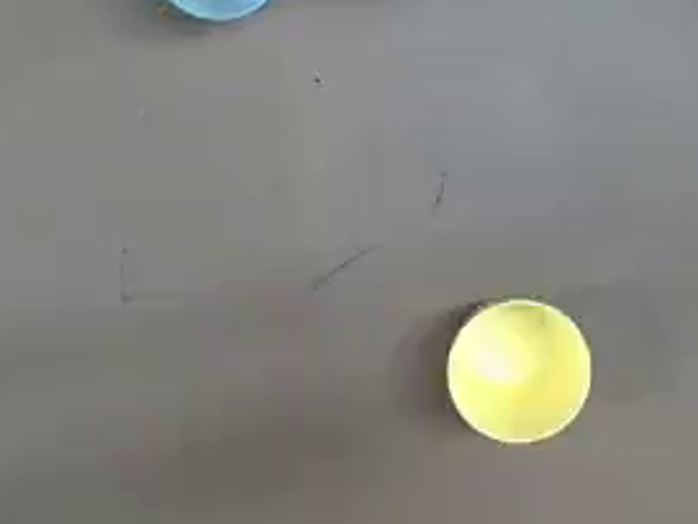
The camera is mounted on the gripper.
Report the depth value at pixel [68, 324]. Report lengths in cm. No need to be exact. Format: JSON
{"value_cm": 61}

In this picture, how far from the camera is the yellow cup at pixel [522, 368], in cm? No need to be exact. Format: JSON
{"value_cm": 54}

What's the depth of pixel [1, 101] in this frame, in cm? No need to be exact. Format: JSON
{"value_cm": 60}

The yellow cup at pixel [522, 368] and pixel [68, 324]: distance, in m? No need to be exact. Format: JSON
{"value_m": 0.27}

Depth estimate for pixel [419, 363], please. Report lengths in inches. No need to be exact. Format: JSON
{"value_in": 24}

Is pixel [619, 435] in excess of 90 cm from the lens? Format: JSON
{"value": false}

